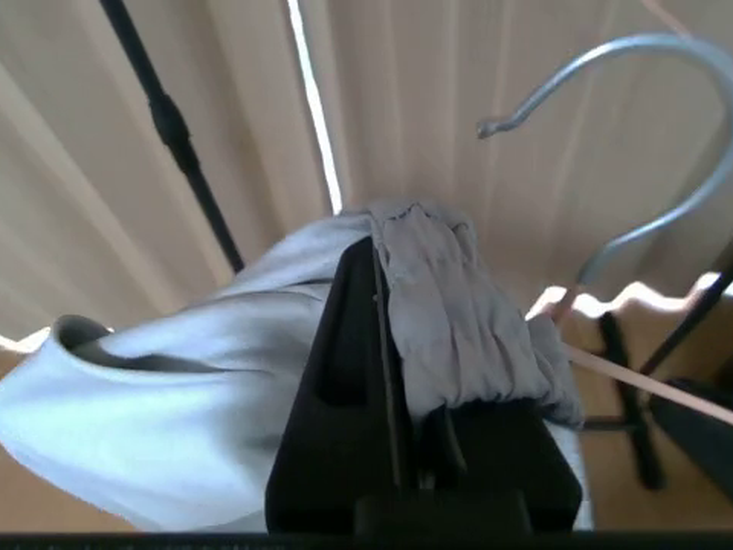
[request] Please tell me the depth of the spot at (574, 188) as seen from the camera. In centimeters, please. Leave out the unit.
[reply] 91.0
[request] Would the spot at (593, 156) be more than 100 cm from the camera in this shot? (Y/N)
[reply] N
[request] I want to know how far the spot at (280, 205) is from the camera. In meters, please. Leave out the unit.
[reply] 0.940
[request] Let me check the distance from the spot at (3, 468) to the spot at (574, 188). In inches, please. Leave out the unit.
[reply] 56.2
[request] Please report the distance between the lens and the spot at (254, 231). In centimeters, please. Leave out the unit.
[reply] 97.7
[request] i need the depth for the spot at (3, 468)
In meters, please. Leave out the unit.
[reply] 1.178
